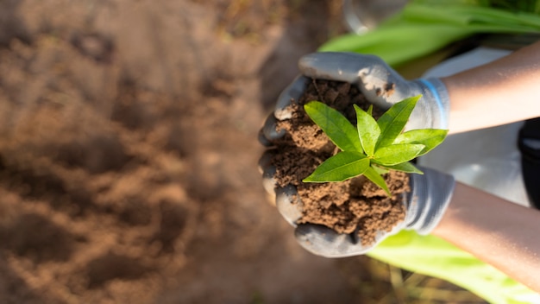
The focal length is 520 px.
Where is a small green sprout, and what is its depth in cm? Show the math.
Location: (372, 143)
Edges: (303, 180), (444, 136)
Span in pixels = √((444 − 303)² + (180 − 136)²) = 148 px
Actual span ≈ 14.0 cm
Depth = focal length × actual span / span in pixels = 520 × 14.0 / 148 = 49.2 cm
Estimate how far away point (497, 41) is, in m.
0.683
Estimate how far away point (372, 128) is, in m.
0.484
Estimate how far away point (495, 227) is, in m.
0.578
